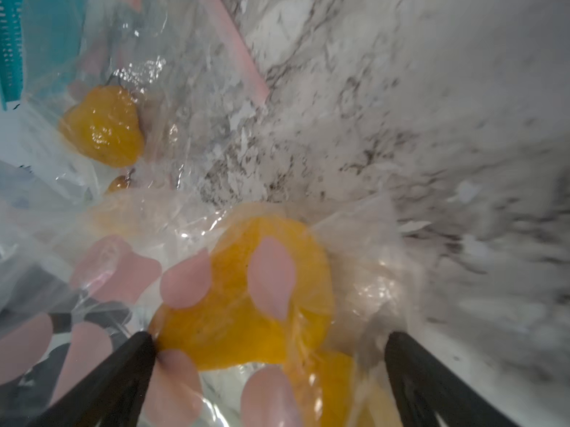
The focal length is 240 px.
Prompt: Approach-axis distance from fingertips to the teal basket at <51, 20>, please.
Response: 31.9 cm.

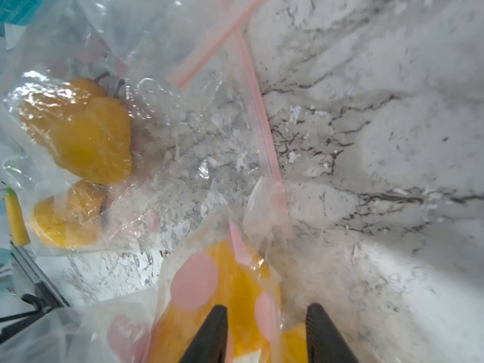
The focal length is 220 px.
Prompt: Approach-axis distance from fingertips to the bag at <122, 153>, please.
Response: 14.9 cm.

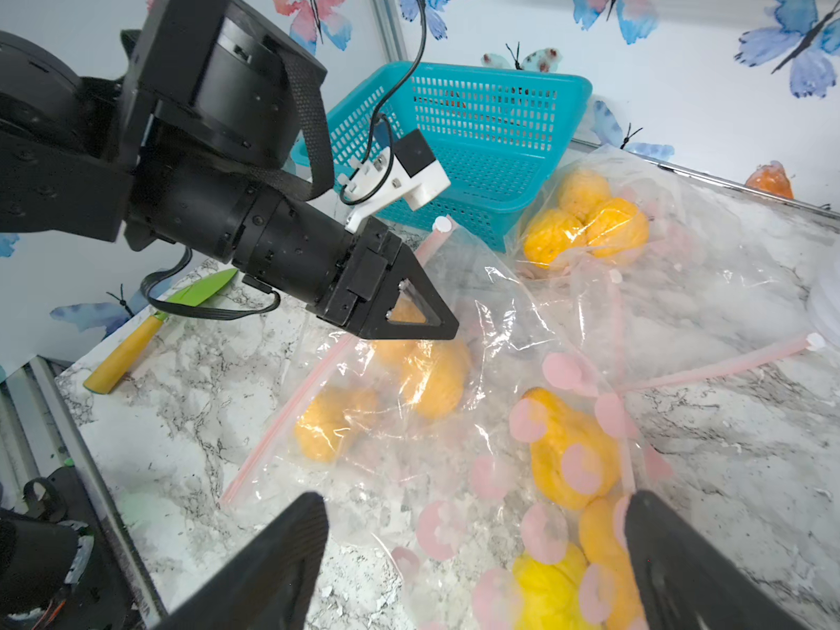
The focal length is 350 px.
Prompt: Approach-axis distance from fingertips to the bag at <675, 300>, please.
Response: 29.7 cm.

